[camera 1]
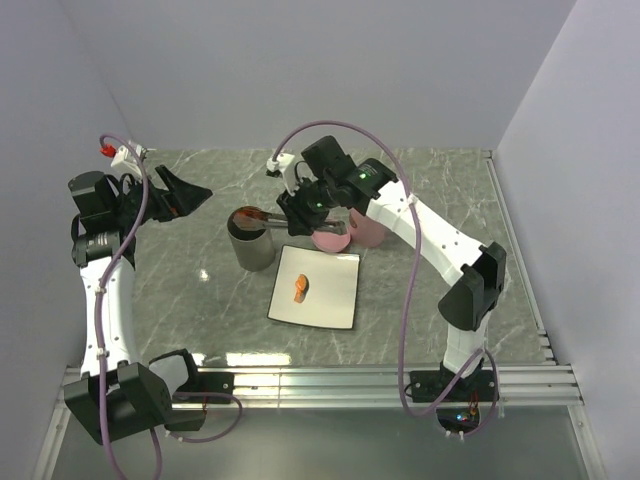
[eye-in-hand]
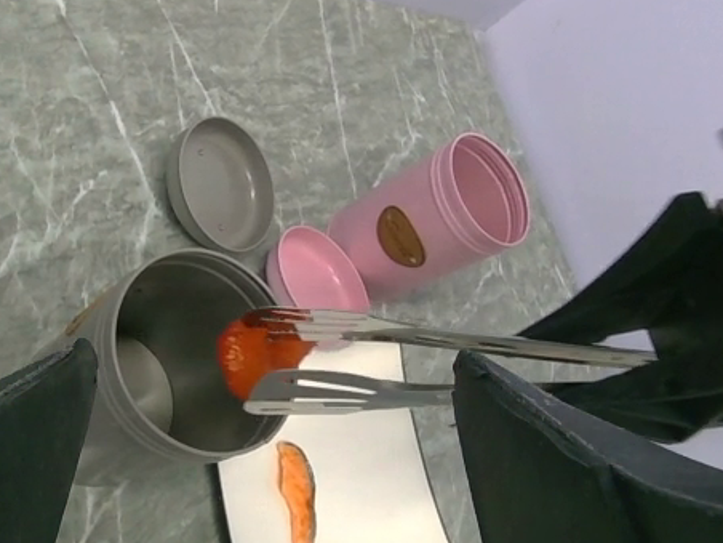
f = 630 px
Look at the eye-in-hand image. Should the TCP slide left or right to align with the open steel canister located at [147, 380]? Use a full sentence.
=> With the gripper as reference, the open steel canister located at [147, 380] sits to the left.
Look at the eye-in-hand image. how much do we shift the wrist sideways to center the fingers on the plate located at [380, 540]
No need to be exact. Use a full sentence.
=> The lateral offset of the plate located at [380, 540] from the gripper fingertips is 7 cm to the right.
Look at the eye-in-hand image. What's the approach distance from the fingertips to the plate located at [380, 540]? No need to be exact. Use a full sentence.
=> The remaining forward travel before the fingers are even with the plate located at [380, 540] is 9 cm.
